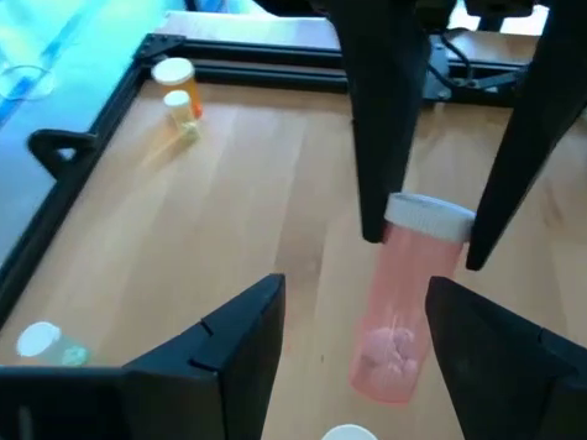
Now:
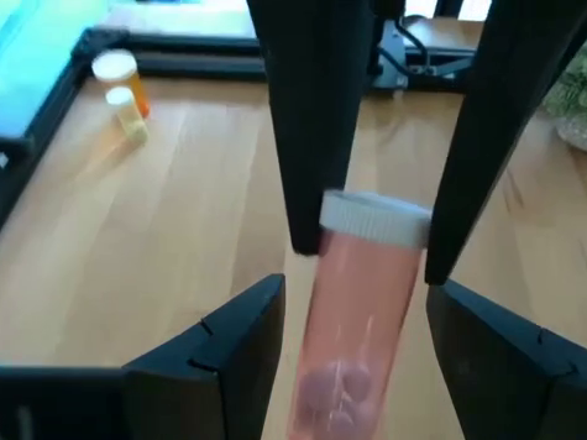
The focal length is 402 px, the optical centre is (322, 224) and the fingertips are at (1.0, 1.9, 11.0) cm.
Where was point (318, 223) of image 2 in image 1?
[383, 218]
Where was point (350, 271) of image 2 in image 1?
[405, 256]
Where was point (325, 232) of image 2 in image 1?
[387, 226]
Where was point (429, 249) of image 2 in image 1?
[471, 243]
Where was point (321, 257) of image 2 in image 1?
[384, 245]
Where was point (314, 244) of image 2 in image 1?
[379, 234]
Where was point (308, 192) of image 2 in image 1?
[376, 192]
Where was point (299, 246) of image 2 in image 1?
[368, 235]
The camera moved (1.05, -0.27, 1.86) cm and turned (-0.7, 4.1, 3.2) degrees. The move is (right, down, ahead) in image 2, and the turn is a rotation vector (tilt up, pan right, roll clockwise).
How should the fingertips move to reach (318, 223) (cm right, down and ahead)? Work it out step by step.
In image 1: (383, 218)
Lens distortion: small
Corrected for the turn = (383, 218) rotated by (0.7, -4.1, -3.2) degrees = (353, 211)
Parallax in x = 353 - 318 = 35 px
Pixels from centre = 353 - 322 = 31 px
Depth = (focal length × move right - pixels from centre × move ahead) / parallax = (402 × 1.05 - 31 × 1.86) / 35 = (422.1 - 57.66) / 35 = 364.44 / 35 = 10.4 cm
Right of the camera = (x - centre x) × depth / focal length = (318 - 322) × 10.4 / 402 = -0.1 cm
Down from the camera = (y - centre y) × depth / focal length = (223 - 224) × 10.4 / 402 = 0.0 cm
From the fingertips = (right, down, depth) - fingertips = (-0.1, 0.0, 10.4) - (1.0, 1.9, 11.0) = (-1.1, -1.9, -0.6) cm
If I closed now, would that point be between the fingertips? no
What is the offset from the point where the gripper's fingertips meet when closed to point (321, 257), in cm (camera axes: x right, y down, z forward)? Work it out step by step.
In image 1: (384, 245)
Lens distortion: small
Corrected for the turn = (384, 245) rotated by (0.7, -4.1, -3.2) degrees = (356, 237)
Parallax in x = 356 - 321 = 35 px
Pixels from centre = 356 - 322 = 34 px
Depth = (focal length × move right - pixels from centre × move ahead) / parallax = (402 × 1.05 - 34 × 1.86) / 35 = (422.1 - 63.24) / 35 = 358.86 / 35 = 10.3 cm
Right of the camera = (x - centre x) × depth / focal length = (321 - 322) × 10.3 / 402 = 0.0 cm
Down from the camera = (y - centre y) × depth / focal length = (257 - 224) × 10.3 / 402 = 0.8 cm
From the fingertips = (right, down, depth) - fingertips = (0.0, 0.8, 10.3) - (1.0, 1.9, 11.0) = (-1.0, -1.1, -0.7) cm
If I closed now, would that point be between the fingertips? maybe
